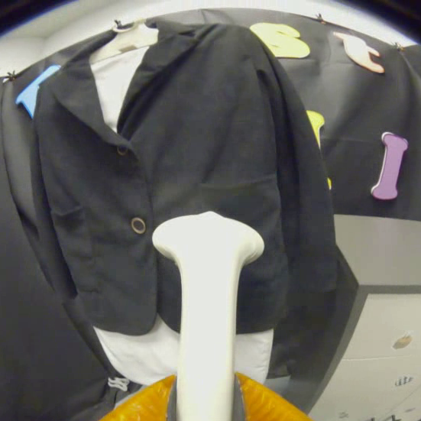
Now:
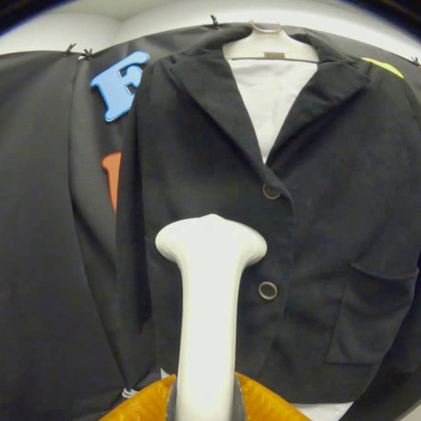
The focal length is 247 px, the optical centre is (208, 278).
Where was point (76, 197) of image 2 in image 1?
[18, 204]
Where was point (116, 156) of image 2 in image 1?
hidden
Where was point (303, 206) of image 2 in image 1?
[147, 153]
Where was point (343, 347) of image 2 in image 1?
hidden
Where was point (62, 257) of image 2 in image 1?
[17, 260]
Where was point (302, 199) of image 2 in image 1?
[145, 148]
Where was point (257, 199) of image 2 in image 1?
[112, 159]
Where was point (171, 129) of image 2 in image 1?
[54, 129]
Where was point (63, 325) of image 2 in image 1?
[33, 324]
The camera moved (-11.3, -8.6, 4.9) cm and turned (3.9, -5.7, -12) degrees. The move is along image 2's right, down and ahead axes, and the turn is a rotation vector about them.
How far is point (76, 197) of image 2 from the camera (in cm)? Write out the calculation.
Same point in image 1: (18, 204)
Lens distortion: too large to triangulate
Estimated depth ≈ 74.2 cm
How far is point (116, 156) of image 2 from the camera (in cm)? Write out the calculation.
Same point in image 1: hidden, so can't triangulate
Estimated depth ≈ 67.6 cm
